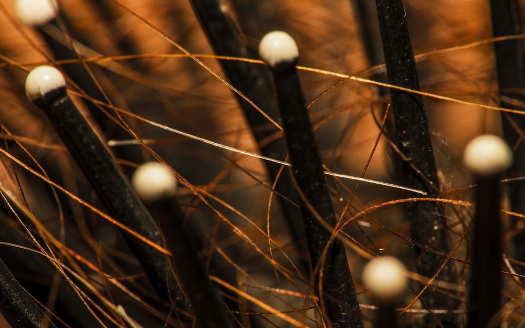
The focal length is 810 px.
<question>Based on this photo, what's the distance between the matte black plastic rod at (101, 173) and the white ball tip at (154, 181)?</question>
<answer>Roughly 0.4 in.</answer>
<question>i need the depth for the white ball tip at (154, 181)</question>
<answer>The camera is 1.4 in from the white ball tip at (154, 181).</answer>
